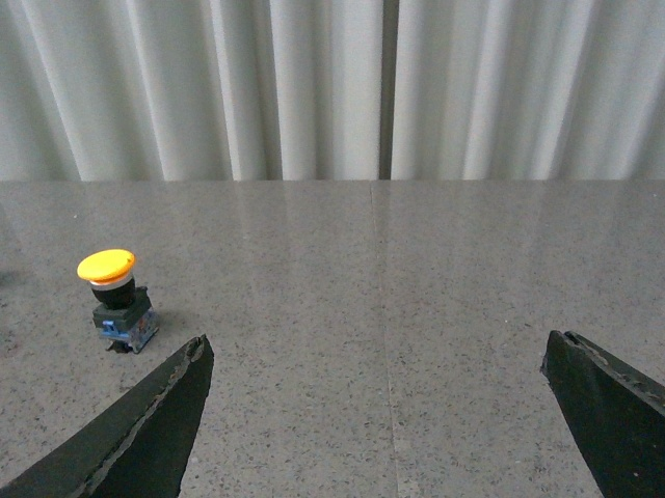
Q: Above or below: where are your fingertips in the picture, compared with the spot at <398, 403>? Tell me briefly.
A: The fingertips appear above the spot at <398, 403> in the picture.
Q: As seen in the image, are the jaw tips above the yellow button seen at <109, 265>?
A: No.
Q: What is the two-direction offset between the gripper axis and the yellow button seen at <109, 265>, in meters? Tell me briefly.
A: You'd move 0.169 m left and 0.085 m down.
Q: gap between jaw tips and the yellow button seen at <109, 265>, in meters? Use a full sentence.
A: From the fingertips, the distance to the yellow button seen at <109, 265> comes to 0.257 m.
